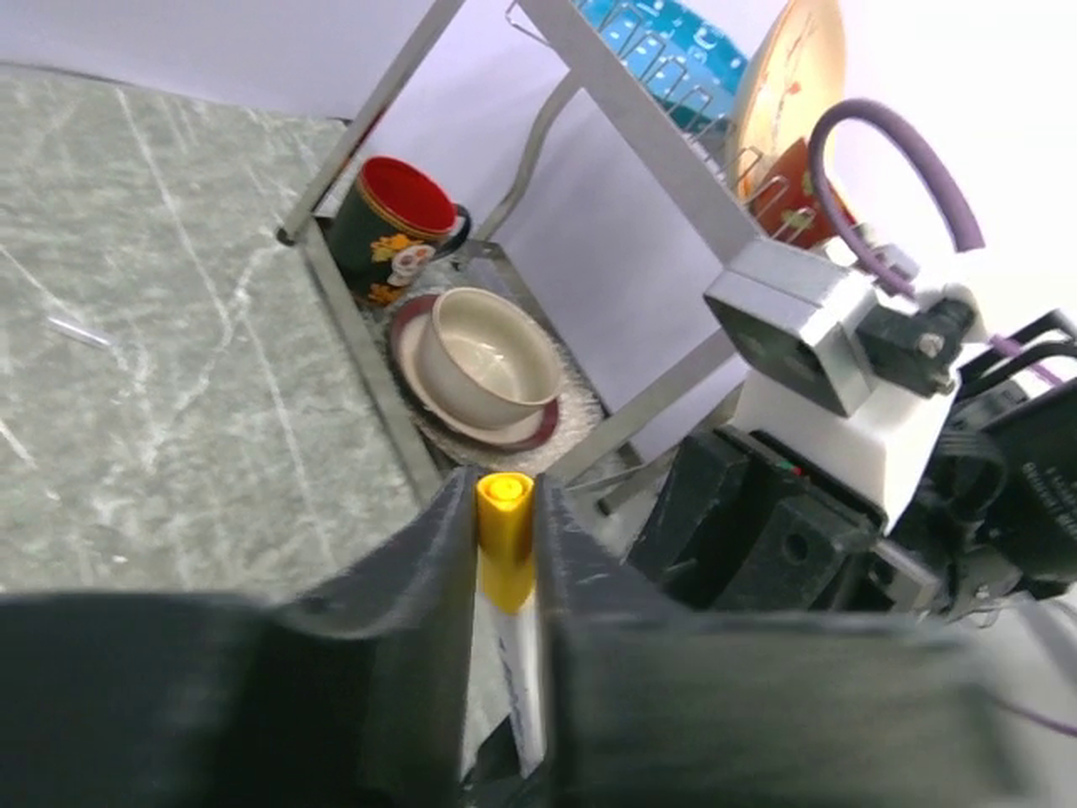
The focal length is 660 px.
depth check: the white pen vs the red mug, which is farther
The red mug.
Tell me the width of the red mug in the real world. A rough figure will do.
14 cm.
